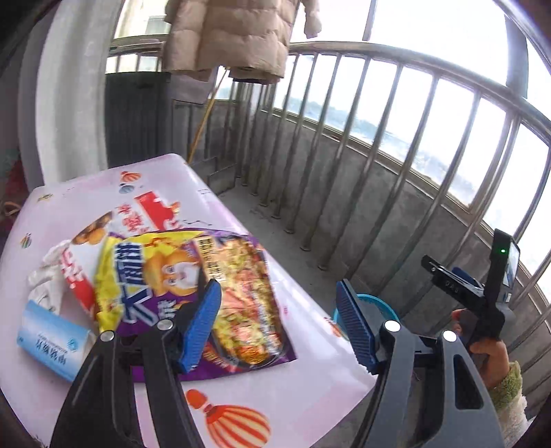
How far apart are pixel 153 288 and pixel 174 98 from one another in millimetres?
1316

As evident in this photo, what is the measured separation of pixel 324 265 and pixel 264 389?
84.5cm

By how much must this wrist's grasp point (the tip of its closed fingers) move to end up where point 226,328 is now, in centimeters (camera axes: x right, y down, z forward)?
(-5.0, 6.3, 6.5)

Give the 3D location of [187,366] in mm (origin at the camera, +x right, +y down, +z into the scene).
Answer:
(-31, 48, 59)

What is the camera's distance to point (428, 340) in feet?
0.21

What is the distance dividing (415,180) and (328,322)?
26.45 inches

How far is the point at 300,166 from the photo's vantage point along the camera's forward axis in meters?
1.04

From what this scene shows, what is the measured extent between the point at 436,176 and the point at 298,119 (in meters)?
0.67

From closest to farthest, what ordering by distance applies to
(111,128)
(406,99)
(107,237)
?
(107,237), (406,99), (111,128)

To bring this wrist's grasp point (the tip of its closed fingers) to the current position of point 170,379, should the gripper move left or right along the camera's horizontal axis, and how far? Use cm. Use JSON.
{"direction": "left", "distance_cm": 3.0}

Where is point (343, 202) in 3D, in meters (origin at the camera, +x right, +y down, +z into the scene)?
(0.303, -0.131, 0.904)

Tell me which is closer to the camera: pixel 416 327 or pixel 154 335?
pixel 154 335

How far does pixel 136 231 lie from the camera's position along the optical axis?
199 mm

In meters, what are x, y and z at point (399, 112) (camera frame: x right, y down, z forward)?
(0.412, -0.396, 0.535)

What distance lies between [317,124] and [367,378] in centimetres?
90.1

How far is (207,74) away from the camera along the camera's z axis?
661 mm

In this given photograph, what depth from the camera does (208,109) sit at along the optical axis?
1.14 metres

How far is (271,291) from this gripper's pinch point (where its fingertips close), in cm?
12.0

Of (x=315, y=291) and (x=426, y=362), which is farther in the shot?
(x=315, y=291)

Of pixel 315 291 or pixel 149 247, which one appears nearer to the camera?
pixel 149 247

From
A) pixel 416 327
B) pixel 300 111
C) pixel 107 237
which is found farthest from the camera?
pixel 300 111

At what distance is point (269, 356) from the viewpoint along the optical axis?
0.20 metres

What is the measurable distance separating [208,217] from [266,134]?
1.00m

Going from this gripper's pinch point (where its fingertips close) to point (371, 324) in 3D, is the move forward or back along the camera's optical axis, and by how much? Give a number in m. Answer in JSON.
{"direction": "back", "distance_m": 0.057}

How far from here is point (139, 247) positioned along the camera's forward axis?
0.622 feet

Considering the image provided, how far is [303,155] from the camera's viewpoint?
39.49 inches

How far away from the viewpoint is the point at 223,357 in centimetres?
17.6
